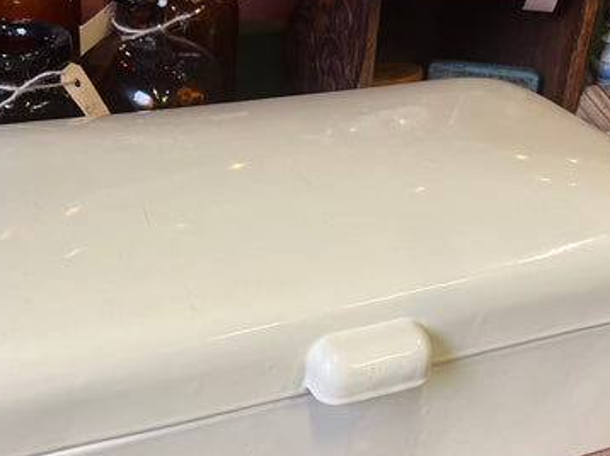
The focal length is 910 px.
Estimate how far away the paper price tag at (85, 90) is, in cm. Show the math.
Endpoints: (68, 64), (102, 116)
Actual span: about 5.7 cm
Span in the image = sqrt((102 - 68)^2 + (116 - 64)^2) = 62 px
Distance = focal length * actual span / span in the image = 910 * 5.7 / 62 = 83.7 cm
